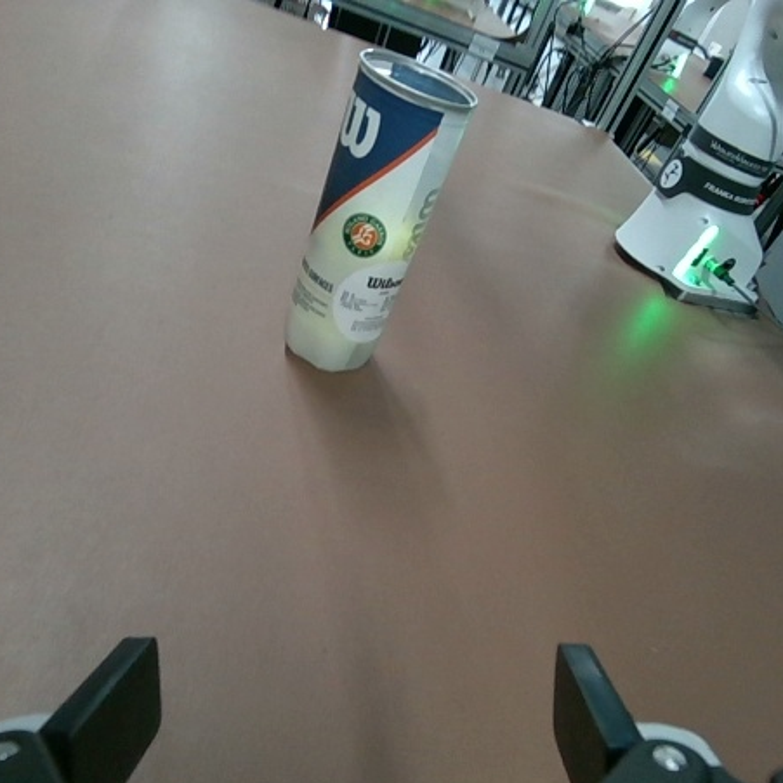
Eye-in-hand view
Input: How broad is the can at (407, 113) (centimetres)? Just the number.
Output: 6.8
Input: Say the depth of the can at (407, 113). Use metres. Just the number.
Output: 0.379
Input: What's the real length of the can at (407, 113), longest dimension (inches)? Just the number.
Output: 8.2
